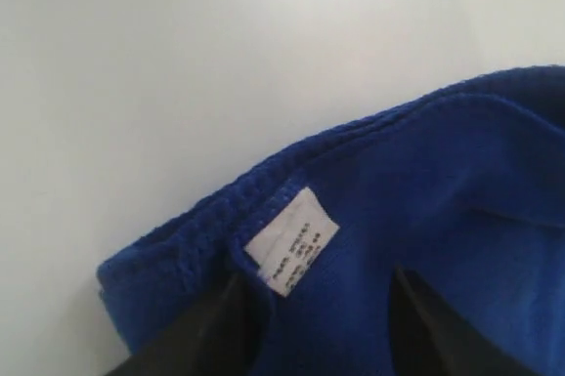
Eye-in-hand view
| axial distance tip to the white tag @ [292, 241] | 0.6 in |
